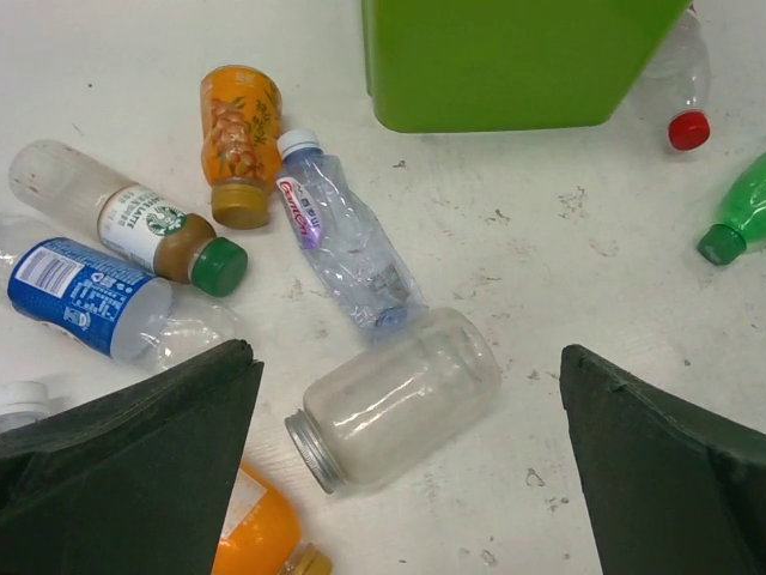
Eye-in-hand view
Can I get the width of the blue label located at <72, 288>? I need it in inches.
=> 2 inches.
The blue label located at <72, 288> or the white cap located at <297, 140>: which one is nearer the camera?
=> The blue label.
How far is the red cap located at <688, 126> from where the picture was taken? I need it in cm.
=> 44 centimeters.
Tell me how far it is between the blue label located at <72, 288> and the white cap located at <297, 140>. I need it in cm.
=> 18 centimeters.
